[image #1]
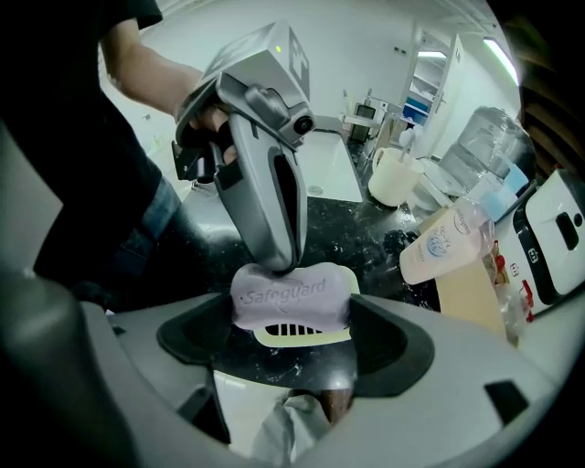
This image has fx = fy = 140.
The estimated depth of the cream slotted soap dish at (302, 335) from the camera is 13.2 centimeters.
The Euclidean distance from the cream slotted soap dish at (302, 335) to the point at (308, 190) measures 25.0 centimeters.
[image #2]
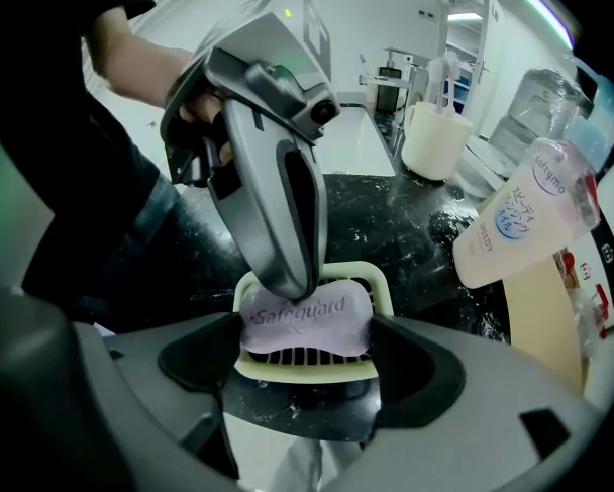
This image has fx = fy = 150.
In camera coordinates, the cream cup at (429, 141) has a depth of 14.1 centimeters.
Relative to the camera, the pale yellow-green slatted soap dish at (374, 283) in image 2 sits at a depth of 11.8 centimeters.
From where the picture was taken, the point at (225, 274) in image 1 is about 17.9 centimeters away.
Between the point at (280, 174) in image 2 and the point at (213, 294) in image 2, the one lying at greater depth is the point at (213, 294) in image 2.
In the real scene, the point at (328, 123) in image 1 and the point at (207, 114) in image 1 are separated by 67.4 centimeters, point to point.
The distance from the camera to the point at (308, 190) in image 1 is 28.1 centimeters.
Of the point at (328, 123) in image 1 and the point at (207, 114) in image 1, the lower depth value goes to the point at (207, 114) in image 1.
